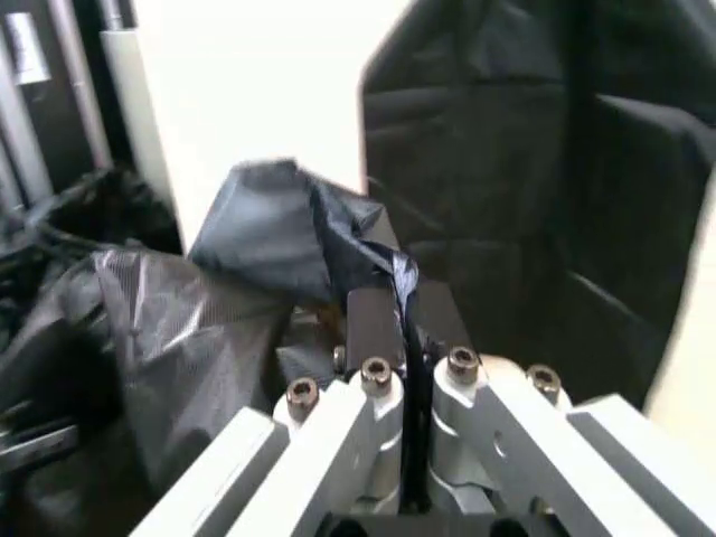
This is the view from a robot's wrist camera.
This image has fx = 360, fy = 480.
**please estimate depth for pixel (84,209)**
approx. 0.750 m

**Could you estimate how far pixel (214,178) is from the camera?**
approx. 0.600 m

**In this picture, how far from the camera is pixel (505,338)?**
approx. 0.411 m

